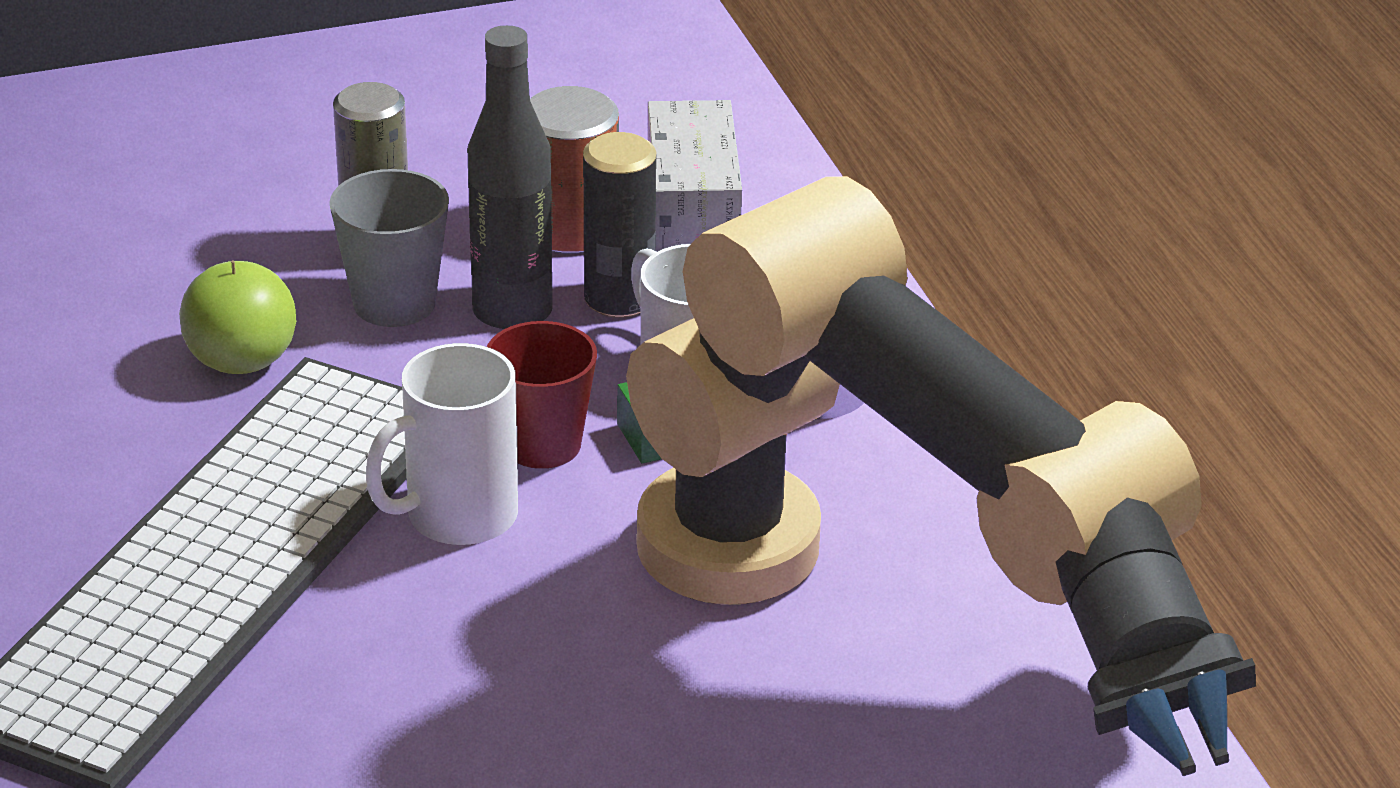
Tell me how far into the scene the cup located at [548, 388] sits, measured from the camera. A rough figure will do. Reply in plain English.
The cup located at [548, 388] is at a depth of 2.1 meters.
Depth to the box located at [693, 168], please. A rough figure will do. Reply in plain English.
Measured from the camera, the box located at [693, 168] is 2.3 meters away.
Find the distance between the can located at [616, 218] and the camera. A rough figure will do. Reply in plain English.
The can located at [616, 218] appears at a camera distance of 2.2 meters.
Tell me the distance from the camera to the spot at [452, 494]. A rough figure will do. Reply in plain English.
From the lens, the spot at [452, 494] is about 2.0 meters away.
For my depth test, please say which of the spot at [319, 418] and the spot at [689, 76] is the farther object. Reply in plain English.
For the spot at [319, 418] versus the spot at [689, 76], the deeper object is the spot at [689, 76].
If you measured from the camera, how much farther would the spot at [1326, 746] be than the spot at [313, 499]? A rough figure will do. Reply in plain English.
Relative to the spot at [313, 499], the spot at [1326, 746] is further back by 0.8 meters.
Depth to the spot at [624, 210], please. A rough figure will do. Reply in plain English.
The camera sees the spot at [624, 210] at a depth of 2.2 meters.
